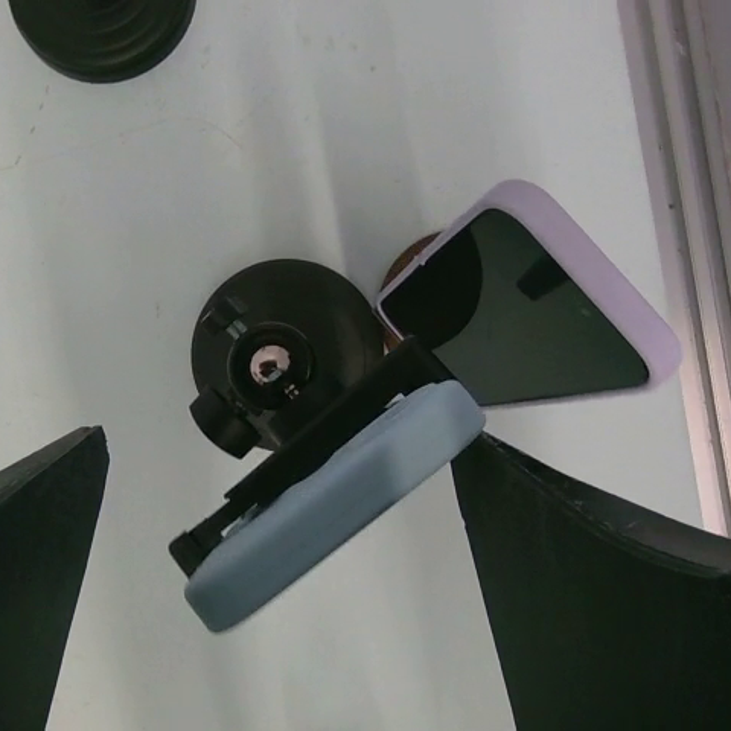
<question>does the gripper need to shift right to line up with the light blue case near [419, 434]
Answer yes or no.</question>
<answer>Yes.</answer>
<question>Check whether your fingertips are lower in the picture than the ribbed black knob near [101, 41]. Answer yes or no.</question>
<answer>Yes.</answer>
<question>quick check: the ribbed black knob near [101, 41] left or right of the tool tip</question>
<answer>left</answer>
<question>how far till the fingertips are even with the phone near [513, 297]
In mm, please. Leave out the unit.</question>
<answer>58</answer>
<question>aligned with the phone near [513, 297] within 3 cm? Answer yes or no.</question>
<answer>No.</answer>
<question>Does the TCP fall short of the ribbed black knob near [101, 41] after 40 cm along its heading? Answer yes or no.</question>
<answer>No.</answer>
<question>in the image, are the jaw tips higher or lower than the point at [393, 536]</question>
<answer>Higher.</answer>
